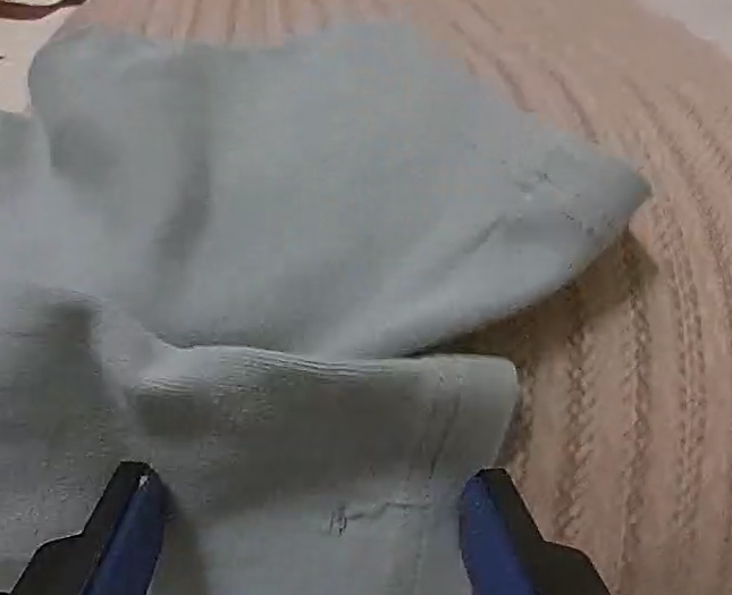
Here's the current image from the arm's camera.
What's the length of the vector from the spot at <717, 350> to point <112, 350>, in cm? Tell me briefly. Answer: They're about 11.5 centimetres apart.
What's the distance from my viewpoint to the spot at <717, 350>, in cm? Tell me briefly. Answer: It's 12.8 centimetres away.
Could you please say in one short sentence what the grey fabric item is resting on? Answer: The grey fabric item is resting on a textured, pinkish-beige cloth.
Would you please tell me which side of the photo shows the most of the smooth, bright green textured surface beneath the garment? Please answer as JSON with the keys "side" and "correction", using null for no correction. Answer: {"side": "right", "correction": "The surface beneath the garment is ribbed and pinkish-beige, not smooth and bright green."}
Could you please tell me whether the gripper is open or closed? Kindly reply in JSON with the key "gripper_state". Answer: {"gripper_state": "open"}
